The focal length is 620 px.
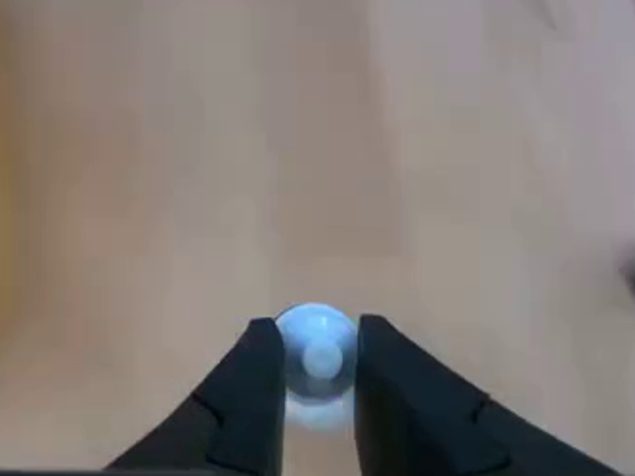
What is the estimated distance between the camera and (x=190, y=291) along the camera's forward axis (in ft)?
0.696

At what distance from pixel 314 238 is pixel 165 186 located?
2.29 inches

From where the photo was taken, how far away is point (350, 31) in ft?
0.808

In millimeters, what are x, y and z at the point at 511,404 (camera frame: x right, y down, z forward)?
(60, 53, 204)

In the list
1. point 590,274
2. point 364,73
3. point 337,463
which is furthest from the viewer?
point 364,73

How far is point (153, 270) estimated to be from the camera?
0.214m

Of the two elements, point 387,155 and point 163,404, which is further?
point 387,155

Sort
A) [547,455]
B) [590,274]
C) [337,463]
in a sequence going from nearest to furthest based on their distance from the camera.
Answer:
[547,455]
[337,463]
[590,274]

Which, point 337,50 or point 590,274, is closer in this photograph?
point 590,274

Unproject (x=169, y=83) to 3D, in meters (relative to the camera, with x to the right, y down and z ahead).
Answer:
(-0.058, -0.061, 0.238)

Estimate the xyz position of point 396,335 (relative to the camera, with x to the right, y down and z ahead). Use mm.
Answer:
(12, 15, 96)

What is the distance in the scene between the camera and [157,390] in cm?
20.1

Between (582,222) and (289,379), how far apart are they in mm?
153

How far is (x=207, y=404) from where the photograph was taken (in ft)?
0.234

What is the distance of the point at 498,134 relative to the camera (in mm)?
234

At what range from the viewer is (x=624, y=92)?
0.240 m

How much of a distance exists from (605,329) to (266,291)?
0.363 ft

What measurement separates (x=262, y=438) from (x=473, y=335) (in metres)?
0.155

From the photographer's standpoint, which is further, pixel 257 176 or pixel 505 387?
pixel 257 176

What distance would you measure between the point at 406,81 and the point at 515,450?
0.194m

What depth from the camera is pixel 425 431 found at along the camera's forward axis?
0.219 ft

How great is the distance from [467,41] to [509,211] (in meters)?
0.070

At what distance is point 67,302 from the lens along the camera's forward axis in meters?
0.209
